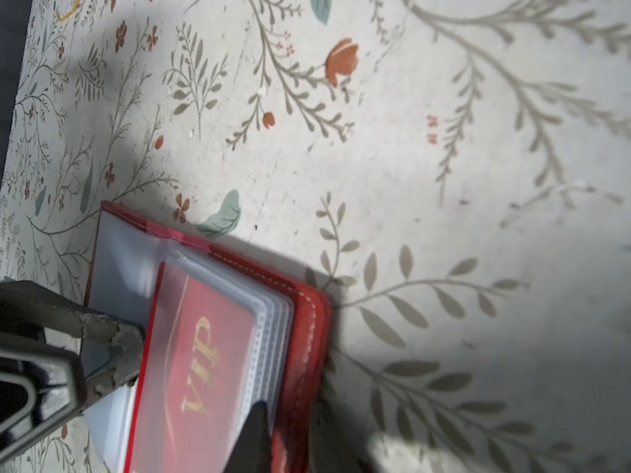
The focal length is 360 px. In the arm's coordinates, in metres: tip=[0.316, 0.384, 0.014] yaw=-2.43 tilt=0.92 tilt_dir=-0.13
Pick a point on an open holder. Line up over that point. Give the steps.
Open holder: pixel (307, 337)
Going straight down, the gripper lands at: (297, 423)
Offset right in the picture ~ 0.007 m
Offset up in the picture ~ 0.022 m
Picture right, in the arm's axes = (cos(yaw), sin(yaw)) = (cos(-2.43), sin(-2.43)) = (-0.757, -0.653)
Picture up, in the arm's axes = (-sin(yaw), cos(yaw)) = (0.653, -0.757)
Move = offset right * picture right + offset up * picture up = 0.007 * (-0.757, -0.653) + 0.022 * (0.653, -0.757) = (0.009, -0.021) m
Goal = tip + move = (0.316, 0.384) + (0.009, -0.021) = (0.325, 0.363) m
Distance to move = sqrt(0.009**2 + (-0.021)**2) = 0.023 m
Lined up to begin with (within 0.02 m)? 0.023 >= 0.02, so no
